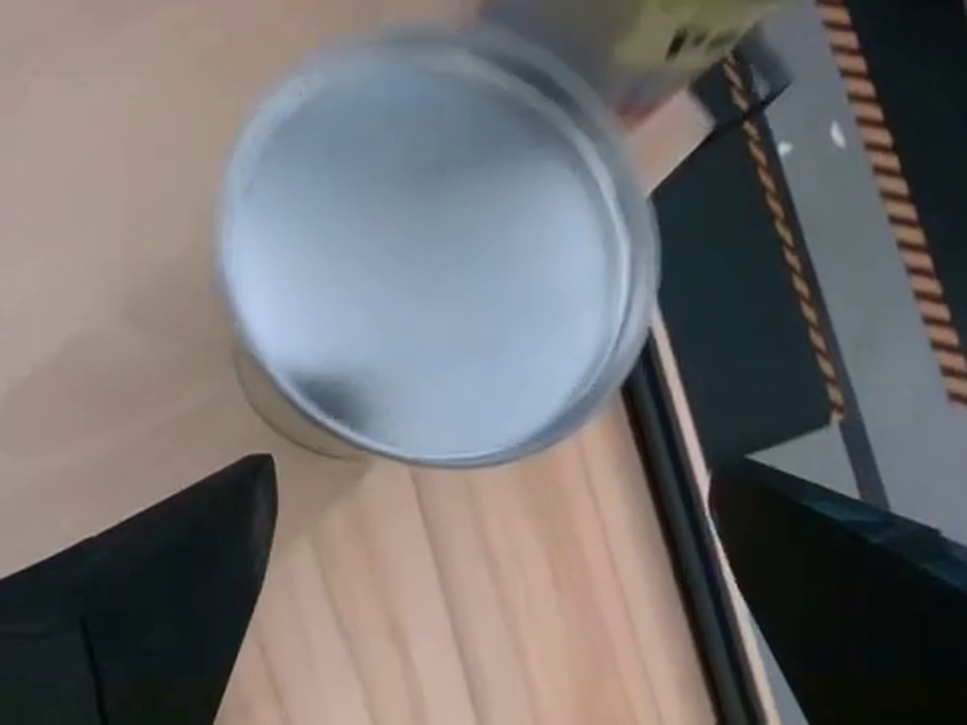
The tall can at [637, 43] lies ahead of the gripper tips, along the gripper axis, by 5 centimetres.
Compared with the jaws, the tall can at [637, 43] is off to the right.
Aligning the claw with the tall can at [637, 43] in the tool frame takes 3 centimetres right and 7 centimetres up.
